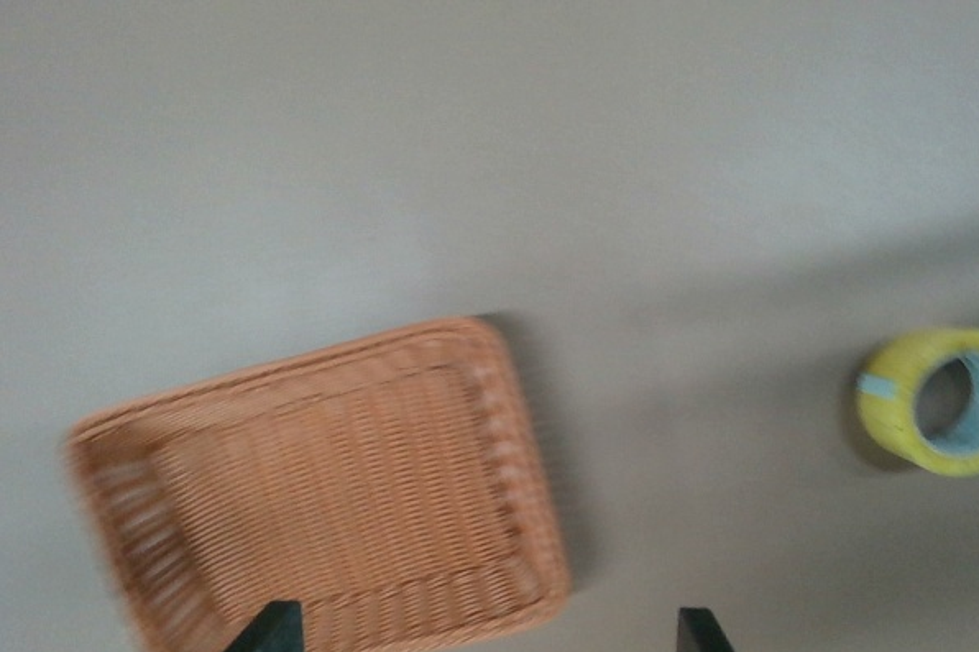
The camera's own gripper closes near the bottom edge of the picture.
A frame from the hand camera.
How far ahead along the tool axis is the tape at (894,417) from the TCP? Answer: Around 312 millimetres.
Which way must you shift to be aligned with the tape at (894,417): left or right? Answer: Right.
